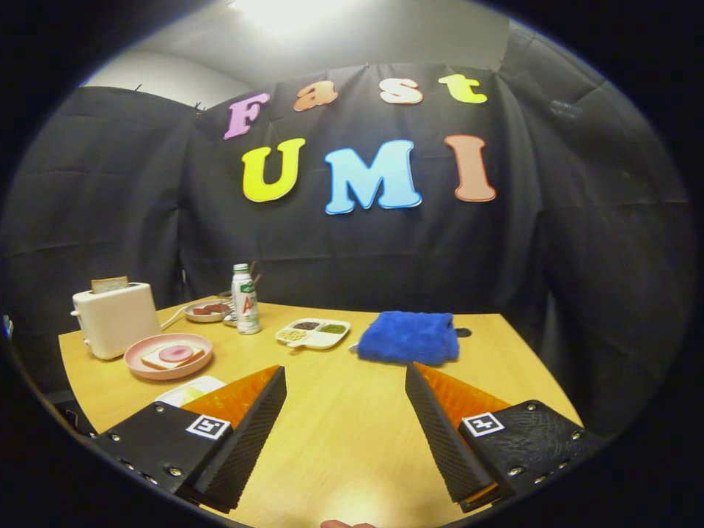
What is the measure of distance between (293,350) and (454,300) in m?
0.51

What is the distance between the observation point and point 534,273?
617 millimetres

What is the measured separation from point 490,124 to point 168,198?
1.34 m

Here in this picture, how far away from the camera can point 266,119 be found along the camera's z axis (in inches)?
33.79

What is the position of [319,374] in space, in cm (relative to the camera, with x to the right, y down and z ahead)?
(-5.0, 19.2, 32.8)

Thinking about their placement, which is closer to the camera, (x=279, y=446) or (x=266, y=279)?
(x=279, y=446)

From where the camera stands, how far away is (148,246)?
754 mm

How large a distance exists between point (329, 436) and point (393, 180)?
759 mm

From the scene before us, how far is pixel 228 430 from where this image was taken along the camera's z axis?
0.06 m

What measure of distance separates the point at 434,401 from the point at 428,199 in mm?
707

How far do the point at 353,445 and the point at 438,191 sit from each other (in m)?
0.74

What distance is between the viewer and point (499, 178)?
0.62 m

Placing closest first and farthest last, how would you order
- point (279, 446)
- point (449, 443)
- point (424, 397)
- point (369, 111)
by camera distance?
point (449, 443) < point (424, 397) < point (279, 446) < point (369, 111)

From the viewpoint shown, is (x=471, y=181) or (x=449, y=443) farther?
(x=471, y=181)

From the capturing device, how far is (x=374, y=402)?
258 mm

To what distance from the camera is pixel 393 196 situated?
72.6cm

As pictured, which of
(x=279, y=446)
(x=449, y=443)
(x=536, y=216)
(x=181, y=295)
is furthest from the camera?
(x=181, y=295)

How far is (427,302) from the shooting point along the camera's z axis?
2.337 feet

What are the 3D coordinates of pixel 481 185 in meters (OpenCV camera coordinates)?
(0.400, -0.285, 0.631)

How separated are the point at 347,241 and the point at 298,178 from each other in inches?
13.10

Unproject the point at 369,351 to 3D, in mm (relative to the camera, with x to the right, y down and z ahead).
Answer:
(30, 164, 368)

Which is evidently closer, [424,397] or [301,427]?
[424,397]

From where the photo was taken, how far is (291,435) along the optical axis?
7.23 inches
